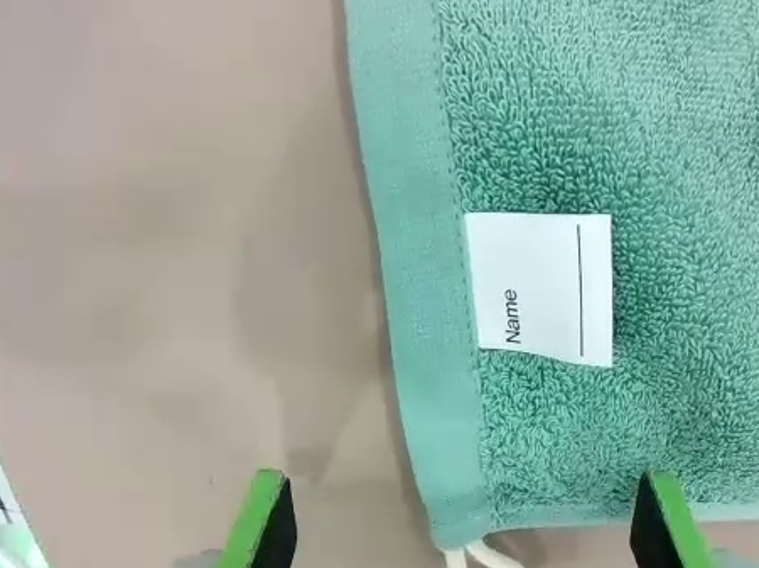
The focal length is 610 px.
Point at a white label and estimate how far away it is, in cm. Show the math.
Position in the image: (538, 287)
Edge pixels: (473, 289), (611, 289)
Apparent size = 611 - 473 = 138 px
True size ≈ 3.0 cm
Depth = focal length · true size / apparent size = 610 · 3.0 / 138 = 13.3 cm
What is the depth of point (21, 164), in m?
0.123
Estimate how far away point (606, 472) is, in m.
0.148
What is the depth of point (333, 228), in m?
0.128
